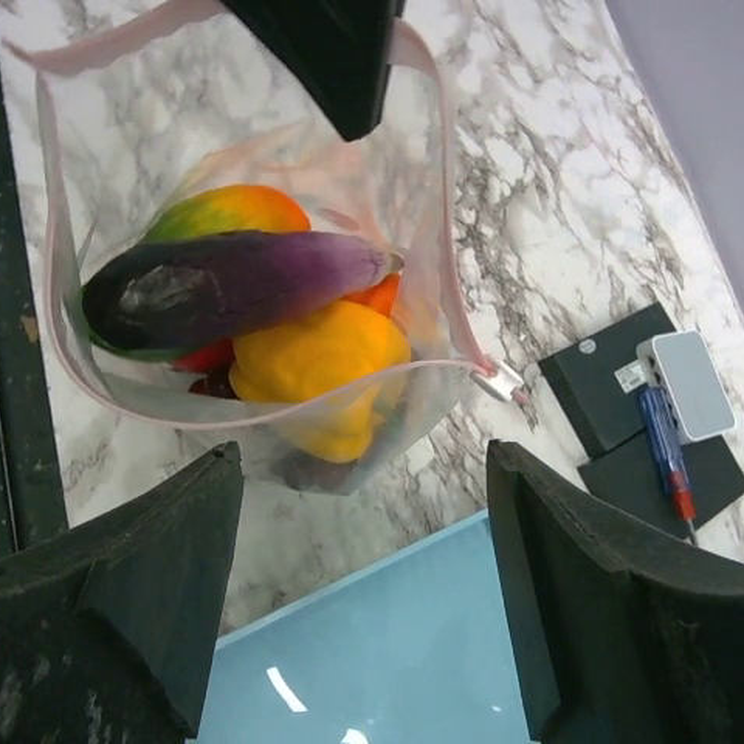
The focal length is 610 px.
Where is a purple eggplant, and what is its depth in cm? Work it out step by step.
Location: (163, 301)
Edge pixels: (225, 233), (256, 330)
Size in pixels = sqrt((256 - 225)^2 + (330 - 233)^2) = 102 px
Real size: about 4.0 cm
Distance from the camera = focal length * real size / size in pixels = 610 * 4.0 / 102 = 23.9 cm
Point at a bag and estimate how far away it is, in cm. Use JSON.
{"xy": [126, 158], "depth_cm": 49.2}
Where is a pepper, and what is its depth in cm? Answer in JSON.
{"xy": [290, 363], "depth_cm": 27.3}
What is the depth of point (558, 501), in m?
0.10
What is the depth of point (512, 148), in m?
0.65
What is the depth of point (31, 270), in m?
0.44
